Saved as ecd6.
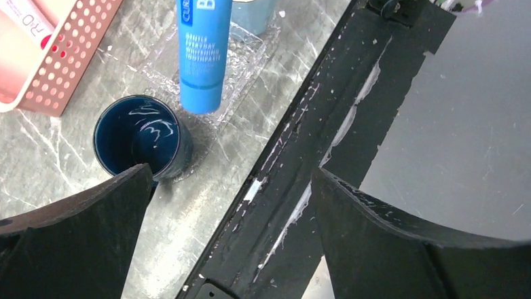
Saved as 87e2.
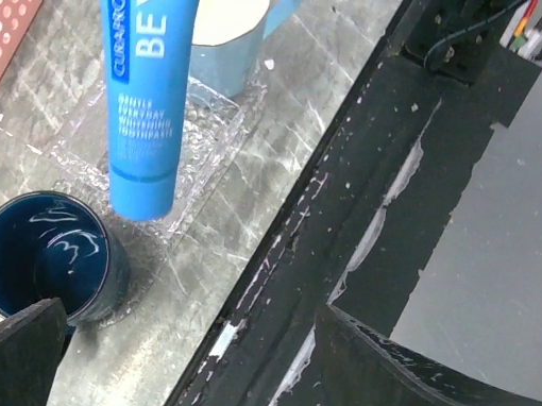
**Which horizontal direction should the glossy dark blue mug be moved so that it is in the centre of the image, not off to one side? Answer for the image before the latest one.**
right

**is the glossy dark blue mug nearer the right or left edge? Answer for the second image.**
left

